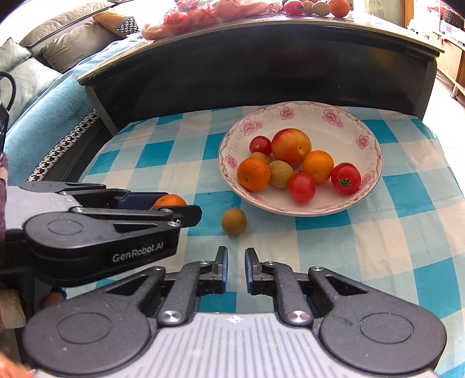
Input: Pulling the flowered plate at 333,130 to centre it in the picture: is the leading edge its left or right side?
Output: left
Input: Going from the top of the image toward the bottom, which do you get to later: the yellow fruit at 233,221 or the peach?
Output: the yellow fruit
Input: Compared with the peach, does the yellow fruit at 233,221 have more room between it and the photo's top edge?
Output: yes
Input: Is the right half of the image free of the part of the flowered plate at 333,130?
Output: no
